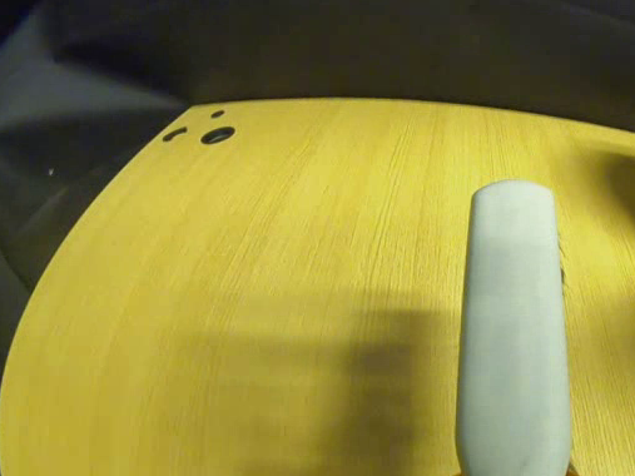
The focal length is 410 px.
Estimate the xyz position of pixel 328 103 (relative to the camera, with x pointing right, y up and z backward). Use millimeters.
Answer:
(-1, 246, -633)

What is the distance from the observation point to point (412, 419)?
0.780 ft

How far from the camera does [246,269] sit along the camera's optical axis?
0.374 metres

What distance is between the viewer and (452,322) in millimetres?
291

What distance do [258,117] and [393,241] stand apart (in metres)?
0.393

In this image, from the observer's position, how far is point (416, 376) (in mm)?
263

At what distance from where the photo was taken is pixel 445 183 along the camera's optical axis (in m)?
0.431

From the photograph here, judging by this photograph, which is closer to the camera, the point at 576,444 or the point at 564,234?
the point at 576,444

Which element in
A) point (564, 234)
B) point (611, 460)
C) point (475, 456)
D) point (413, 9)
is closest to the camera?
point (475, 456)

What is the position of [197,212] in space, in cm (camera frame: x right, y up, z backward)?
(-14.6, 3.6, -46.1)

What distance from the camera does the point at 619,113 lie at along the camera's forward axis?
466mm

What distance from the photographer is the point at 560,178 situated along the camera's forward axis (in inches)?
16.46

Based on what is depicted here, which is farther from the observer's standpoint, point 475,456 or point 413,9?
point 413,9

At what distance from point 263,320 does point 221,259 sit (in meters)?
0.097

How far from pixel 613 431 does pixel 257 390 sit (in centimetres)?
26.2

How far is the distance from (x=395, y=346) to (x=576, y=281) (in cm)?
17.9

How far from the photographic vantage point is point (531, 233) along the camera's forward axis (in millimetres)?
125

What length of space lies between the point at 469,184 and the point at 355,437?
12.79 inches

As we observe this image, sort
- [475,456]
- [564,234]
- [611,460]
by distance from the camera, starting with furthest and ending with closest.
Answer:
[564,234]
[611,460]
[475,456]

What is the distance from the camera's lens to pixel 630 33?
0.351 m

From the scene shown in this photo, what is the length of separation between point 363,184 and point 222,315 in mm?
221

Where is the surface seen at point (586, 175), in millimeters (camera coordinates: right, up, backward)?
(327, 101, -417)

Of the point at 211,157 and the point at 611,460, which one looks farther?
the point at 211,157
